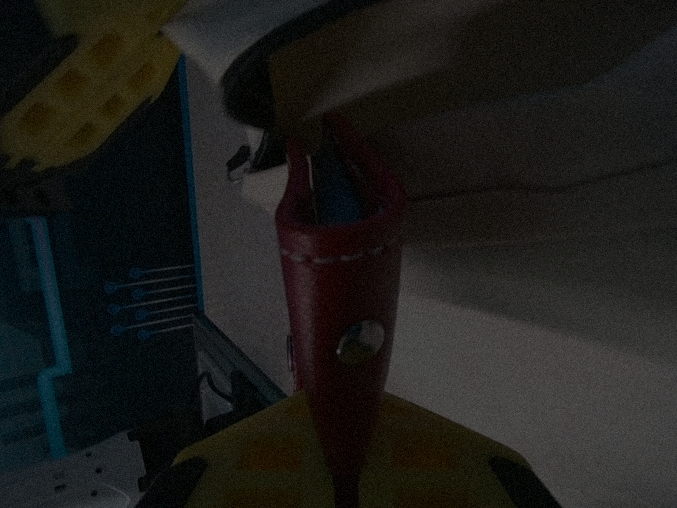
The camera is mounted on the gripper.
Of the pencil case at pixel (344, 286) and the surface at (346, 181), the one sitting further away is the surface at (346, 181).
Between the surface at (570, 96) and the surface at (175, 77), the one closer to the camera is the surface at (570, 96).
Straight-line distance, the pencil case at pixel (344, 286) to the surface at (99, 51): 9.0 cm.
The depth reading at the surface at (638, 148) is 8.7 cm.
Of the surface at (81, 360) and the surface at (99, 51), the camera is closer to the surface at (99, 51).
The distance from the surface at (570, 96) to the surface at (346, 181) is 5.8 cm.
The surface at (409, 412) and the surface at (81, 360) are 73.2 cm apart.
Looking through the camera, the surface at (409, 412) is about 7.9 cm away.
